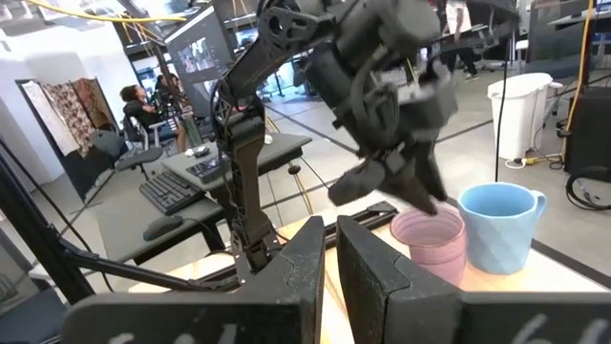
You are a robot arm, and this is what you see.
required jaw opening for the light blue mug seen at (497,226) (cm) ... 8.7
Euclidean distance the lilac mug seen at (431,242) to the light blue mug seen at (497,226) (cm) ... 8.2
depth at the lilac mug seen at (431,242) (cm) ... 37.8
